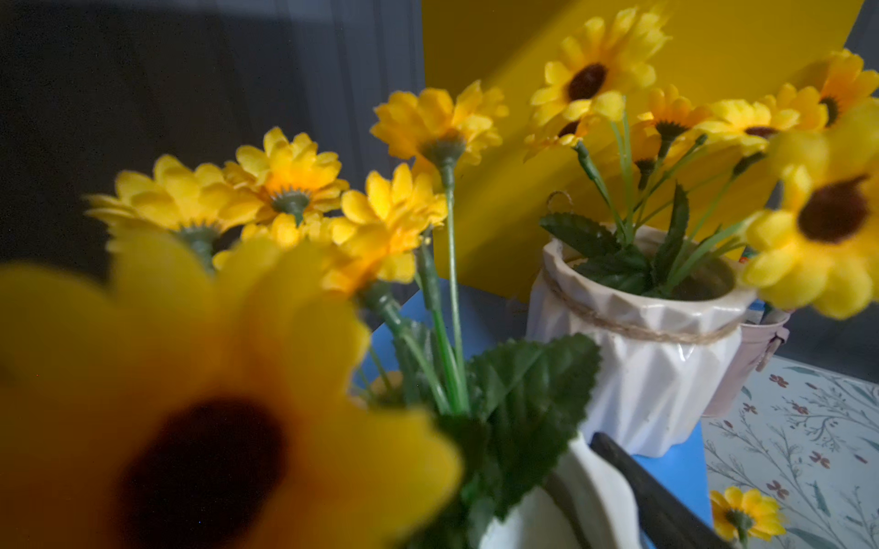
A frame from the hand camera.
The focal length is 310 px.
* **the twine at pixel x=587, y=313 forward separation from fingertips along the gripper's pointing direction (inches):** 1.9
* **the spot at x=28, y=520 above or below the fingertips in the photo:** below
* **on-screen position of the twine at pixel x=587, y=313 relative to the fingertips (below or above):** above
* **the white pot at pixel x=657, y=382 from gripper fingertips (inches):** 3.7
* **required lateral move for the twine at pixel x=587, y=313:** right
